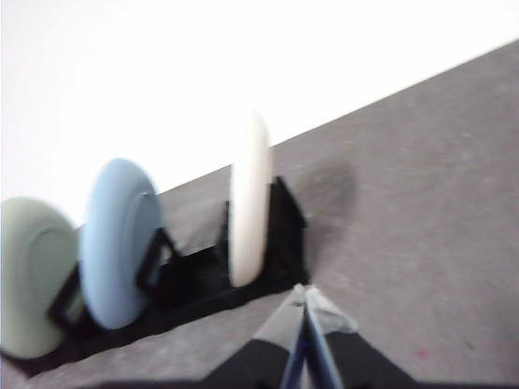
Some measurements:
Euclidean distance to the blue plate located at (123,220) from fingertips: 0.351 meters
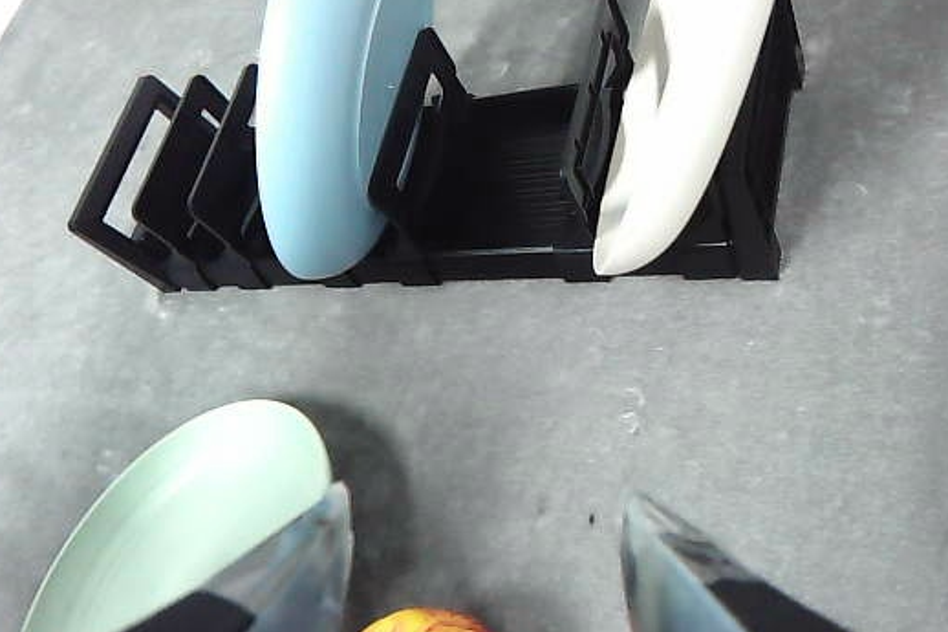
Euclidean distance to the green plate located at (229,477) from fingertips: 0.350 meters
